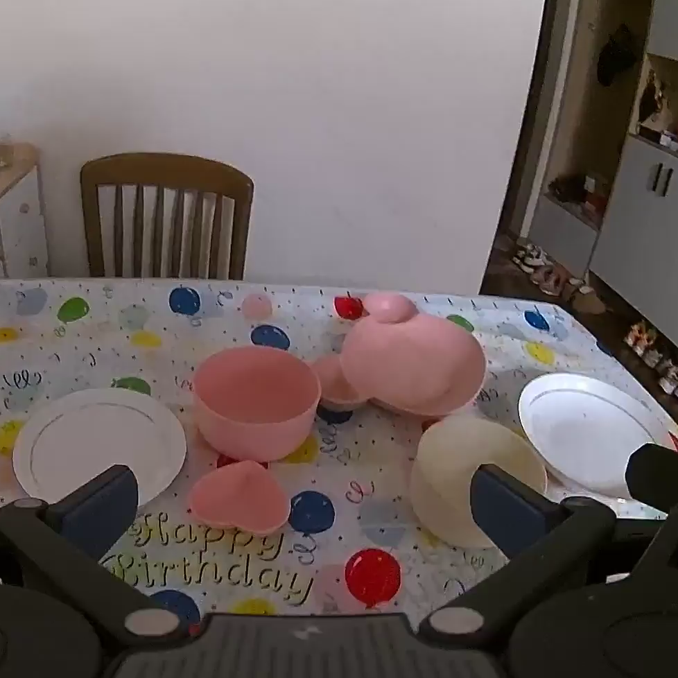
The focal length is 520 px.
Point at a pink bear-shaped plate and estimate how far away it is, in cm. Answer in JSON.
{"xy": [239, 495], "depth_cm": 39.2}
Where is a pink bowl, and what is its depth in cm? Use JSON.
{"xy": [254, 395], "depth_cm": 48.1}
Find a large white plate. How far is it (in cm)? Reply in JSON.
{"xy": [85, 432], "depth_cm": 44.0}
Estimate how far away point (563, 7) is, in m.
2.36
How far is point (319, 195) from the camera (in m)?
1.33
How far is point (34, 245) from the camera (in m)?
1.14
